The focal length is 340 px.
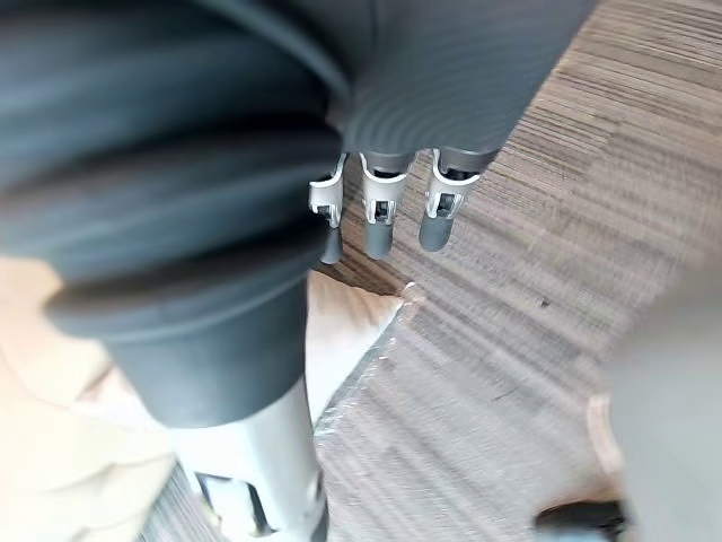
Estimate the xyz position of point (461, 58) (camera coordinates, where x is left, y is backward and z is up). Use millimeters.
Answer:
(-21, -65, 43)

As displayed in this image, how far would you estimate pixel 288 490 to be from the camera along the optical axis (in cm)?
7.1

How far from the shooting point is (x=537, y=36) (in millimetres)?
63

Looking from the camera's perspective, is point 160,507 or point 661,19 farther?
point 160,507

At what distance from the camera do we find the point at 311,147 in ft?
0.195

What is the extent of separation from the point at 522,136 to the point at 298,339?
560mm

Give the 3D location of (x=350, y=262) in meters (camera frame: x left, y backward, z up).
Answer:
(0.005, -0.634, 0.041)

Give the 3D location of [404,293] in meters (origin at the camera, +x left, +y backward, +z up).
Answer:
(-0.087, -0.582, -0.014)

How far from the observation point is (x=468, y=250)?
0.537m

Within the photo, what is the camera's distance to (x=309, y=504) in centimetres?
7.5

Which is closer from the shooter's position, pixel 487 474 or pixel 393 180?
pixel 393 180

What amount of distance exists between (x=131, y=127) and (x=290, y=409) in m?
0.054

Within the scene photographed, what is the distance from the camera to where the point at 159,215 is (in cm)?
4.8

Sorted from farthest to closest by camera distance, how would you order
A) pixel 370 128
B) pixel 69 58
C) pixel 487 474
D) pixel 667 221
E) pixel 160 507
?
pixel 160 507, pixel 487 474, pixel 667 221, pixel 370 128, pixel 69 58

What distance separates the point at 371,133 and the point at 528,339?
49.1 cm

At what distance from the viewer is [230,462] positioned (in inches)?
2.55

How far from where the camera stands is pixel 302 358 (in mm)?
73

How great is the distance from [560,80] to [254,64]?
59.8 cm

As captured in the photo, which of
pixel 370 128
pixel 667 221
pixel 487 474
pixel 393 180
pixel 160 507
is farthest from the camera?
pixel 160 507

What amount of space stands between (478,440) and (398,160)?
19.98 inches

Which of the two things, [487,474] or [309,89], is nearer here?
[309,89]

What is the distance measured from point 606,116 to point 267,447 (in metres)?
0.588

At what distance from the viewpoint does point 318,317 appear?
1.910ft
